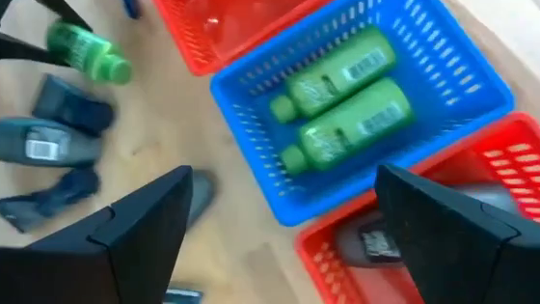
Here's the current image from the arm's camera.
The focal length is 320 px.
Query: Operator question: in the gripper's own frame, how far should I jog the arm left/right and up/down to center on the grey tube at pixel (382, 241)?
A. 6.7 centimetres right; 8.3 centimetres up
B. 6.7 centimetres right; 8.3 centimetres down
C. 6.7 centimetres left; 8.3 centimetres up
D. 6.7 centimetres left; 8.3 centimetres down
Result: B.
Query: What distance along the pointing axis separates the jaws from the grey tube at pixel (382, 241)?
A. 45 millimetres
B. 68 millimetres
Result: B.
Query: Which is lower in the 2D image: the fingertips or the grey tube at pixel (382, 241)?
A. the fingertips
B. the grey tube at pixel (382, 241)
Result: B.
